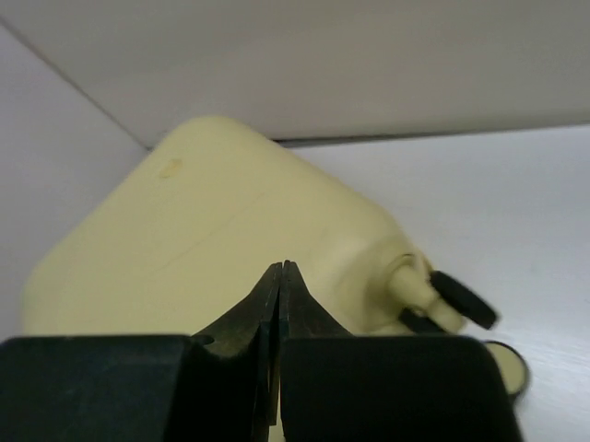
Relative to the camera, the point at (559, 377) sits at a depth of three hundred forty-seven millimetres.
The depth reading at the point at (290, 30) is five hundred four millimetres.
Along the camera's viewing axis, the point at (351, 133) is six hundred thirty-nine millimetres out.
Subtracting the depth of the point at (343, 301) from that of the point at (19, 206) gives four hundred fifty-seven millimetres.
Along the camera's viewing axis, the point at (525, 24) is three hundred ninety-seven millimetres out.
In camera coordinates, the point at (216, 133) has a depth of four hundred thirty-two millimetres.
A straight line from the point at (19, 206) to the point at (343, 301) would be seven hundred fifty-five millimetres long.
